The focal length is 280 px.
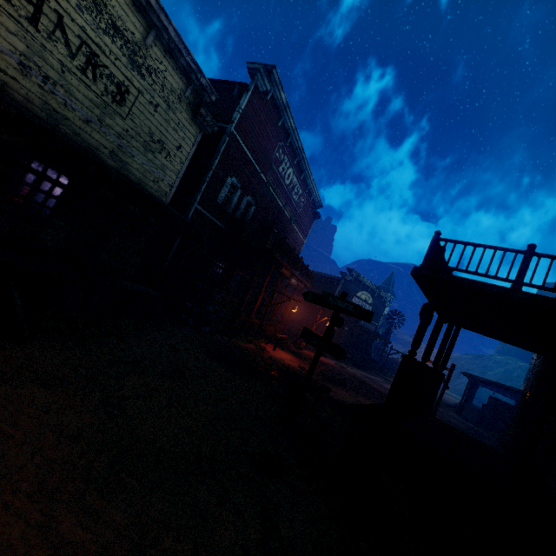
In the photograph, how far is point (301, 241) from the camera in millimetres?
26656

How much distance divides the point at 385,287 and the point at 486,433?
132 ft

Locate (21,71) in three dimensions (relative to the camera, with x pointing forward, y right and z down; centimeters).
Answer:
(629, -581, -467)

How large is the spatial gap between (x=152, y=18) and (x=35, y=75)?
3799mm

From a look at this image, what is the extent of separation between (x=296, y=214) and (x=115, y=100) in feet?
54.0

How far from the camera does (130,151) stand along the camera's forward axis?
912cm

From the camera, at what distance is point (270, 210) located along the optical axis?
755 inches

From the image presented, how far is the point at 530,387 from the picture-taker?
426 inches

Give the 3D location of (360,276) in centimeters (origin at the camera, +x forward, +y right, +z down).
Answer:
(3041, 898, -14)

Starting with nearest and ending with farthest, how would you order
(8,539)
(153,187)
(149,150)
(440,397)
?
(8,539)
(149,150)
(153,187)
(440,397)

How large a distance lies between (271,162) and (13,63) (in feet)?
40.6

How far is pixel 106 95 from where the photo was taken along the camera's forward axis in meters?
7.95

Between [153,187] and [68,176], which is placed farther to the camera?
[153,187]

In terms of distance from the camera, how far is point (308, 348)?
2256 centimetres

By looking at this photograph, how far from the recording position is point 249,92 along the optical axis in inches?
517

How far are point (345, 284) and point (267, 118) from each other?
62.1 feet

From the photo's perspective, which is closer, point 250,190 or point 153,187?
point 153,187

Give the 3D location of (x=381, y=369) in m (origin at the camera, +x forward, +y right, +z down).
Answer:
(29.44, 10.99, 9.71)

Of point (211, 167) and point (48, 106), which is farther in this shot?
point (211, 167)

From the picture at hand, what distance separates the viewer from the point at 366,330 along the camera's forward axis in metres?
29.5

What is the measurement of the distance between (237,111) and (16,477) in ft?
46.4

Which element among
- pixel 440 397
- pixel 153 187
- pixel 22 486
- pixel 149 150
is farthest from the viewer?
pixel 440 397

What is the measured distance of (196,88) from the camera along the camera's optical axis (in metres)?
10.3
